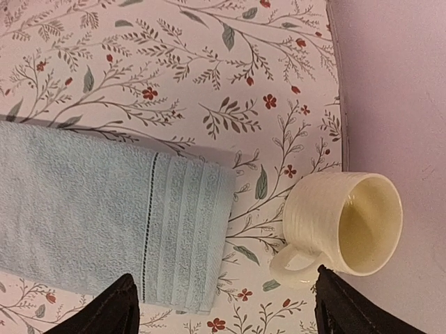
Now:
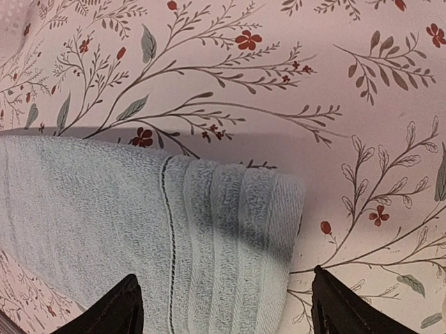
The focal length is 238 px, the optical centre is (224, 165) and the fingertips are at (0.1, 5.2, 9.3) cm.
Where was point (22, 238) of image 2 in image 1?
out of view
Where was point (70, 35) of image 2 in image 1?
[30, 52]
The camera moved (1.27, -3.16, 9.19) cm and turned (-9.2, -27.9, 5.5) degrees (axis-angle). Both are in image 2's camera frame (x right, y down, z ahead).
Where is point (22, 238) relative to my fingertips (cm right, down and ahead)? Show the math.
Same point in image 1: out of view, so can't triangulate
Estimated depth ~ 19.0 cm
Right of the camera ~ -22.5 cm
Down from the camera ~ 8.2 cm
From the fingertips = (right, down, depth) - fingertips = (-22.5, 8.2, 19.0) - (0.1, 5.2, 9.3) = (-22.6, 3.0, 9.7) cm
Between the fingers? no
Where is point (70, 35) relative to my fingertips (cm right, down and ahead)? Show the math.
Same point in image 1: (30, 52)
Lens distortion: too large to triangulate
Estimated depth ~ 16.4 cm
Right of the camera ~ -14.1 cm
Down from the camera ~ -12.0 cm
From the fingertips = (right, down, depth) - fingertips = (-14.1, -12.0, 16.4) - (0.1, 5.2, 9.3) = (-14.2, -17.2, 7.1) cm
Between the fingers? no
